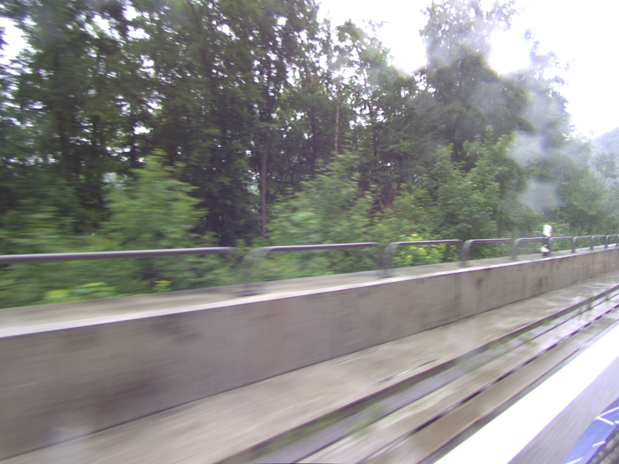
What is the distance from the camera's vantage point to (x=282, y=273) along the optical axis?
8.49m

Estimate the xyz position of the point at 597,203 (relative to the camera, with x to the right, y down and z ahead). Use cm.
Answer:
(2236, -214, 3038)

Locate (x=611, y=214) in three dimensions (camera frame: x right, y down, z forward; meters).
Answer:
(23.46, -1.34, 30.50)

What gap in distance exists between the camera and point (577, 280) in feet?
31.7

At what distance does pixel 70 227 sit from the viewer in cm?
1590

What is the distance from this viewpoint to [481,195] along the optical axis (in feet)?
52.5

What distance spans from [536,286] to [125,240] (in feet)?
28.9

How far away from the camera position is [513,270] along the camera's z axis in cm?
688

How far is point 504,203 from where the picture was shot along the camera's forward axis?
55.6ft

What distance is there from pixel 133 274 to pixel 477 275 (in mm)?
7943

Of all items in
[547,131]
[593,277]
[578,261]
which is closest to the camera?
[578,261]

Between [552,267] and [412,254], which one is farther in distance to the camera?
[412,254]

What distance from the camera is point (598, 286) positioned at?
8.89m

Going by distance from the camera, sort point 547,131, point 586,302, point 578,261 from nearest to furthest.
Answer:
point 586,302, point 578,261, point 547,131

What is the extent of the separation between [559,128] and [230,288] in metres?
38.3

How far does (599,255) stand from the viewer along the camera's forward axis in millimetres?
11058

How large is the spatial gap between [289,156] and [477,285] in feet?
85.0

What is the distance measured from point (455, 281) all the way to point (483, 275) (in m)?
0.86

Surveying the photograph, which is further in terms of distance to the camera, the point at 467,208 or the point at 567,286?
the point at 467,208

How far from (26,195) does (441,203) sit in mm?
16114

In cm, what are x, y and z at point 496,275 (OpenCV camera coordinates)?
(305, 68, 636)

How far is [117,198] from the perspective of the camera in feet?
27.5

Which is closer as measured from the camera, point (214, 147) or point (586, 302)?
point (586, 302)
